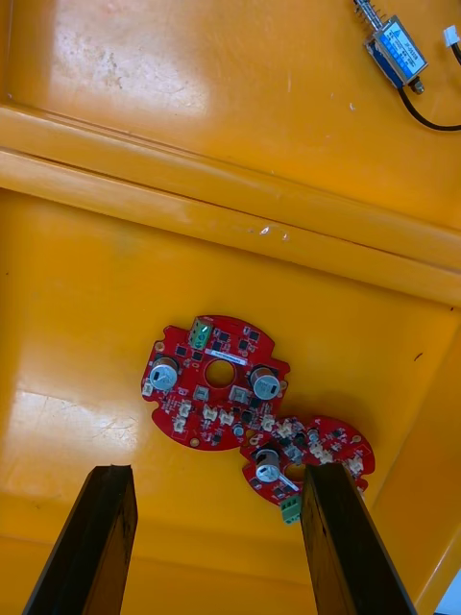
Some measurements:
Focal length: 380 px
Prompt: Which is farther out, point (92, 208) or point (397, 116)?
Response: It's point (397, 116).

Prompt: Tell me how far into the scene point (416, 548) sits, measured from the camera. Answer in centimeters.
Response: 24.2 centimeters, roughly.

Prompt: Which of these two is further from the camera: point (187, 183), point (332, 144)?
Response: That would be point (332, 144).

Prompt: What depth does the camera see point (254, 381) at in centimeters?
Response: Close to 23.0 centimeters.

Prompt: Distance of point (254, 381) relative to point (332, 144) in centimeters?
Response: Around 14.5 centimeters.

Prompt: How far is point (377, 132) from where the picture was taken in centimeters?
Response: Around 21.0 centimeters.

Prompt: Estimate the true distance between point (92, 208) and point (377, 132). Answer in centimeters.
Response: It's about 16.1 centimeters.

